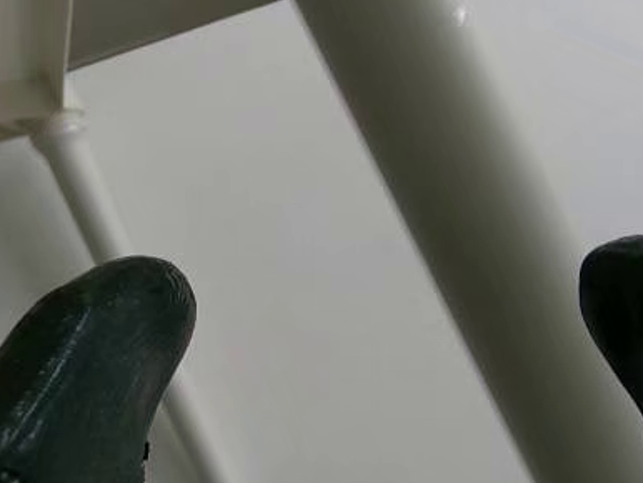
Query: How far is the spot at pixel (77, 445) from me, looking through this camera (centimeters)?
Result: I'd say 6.6 cm.
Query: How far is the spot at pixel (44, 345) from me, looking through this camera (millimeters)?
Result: Somewhere near 68 mm.
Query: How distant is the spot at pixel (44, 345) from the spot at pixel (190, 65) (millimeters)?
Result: They're about 698 mm apart.
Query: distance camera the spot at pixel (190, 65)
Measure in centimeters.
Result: It's 72.6 cm away.
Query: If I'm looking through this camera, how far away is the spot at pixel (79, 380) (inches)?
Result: It's about 2.6 in away.
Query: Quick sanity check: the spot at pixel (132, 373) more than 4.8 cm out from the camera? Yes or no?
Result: yes
